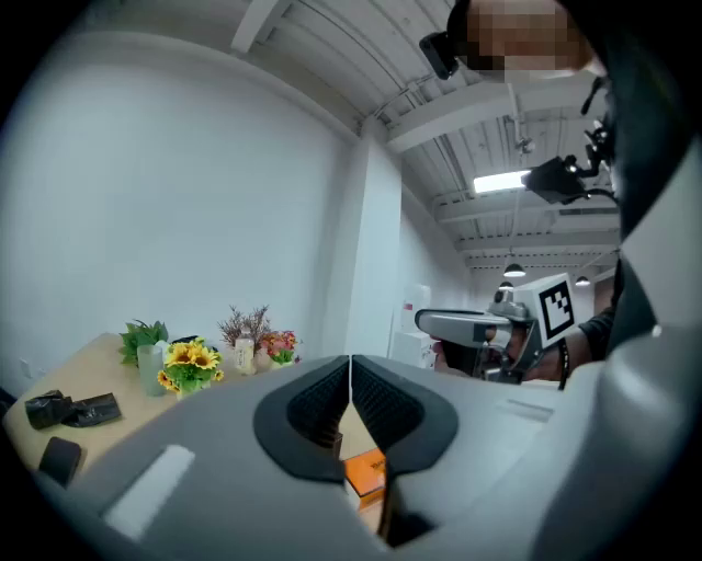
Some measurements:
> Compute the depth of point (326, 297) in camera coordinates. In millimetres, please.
1228 millimeters
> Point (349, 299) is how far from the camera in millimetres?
1080 millimeters
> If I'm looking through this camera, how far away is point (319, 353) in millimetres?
1177 millimeters
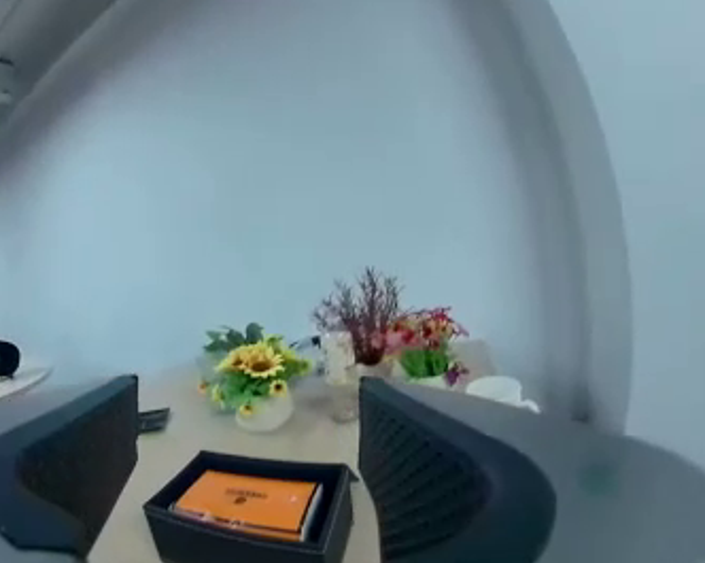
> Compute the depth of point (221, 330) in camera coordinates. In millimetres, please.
1241 millimeters
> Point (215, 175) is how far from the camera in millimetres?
1126 millimeters
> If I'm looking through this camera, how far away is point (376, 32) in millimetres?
897 millimeters
